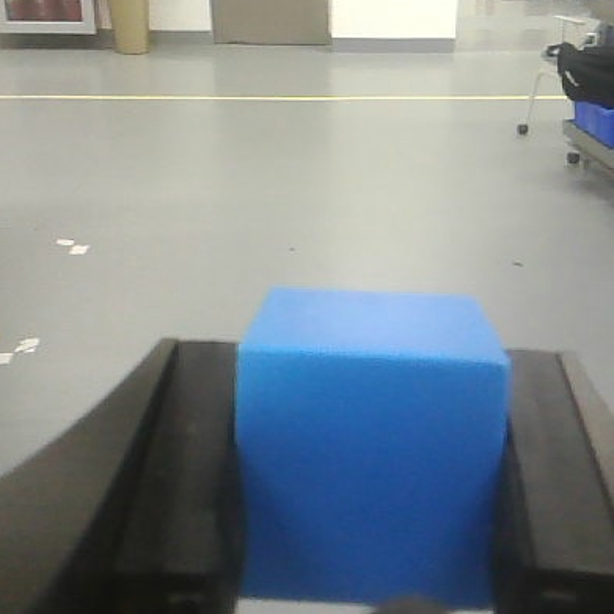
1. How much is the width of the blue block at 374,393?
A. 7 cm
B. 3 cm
B
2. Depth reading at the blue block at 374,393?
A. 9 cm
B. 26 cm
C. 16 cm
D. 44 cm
A
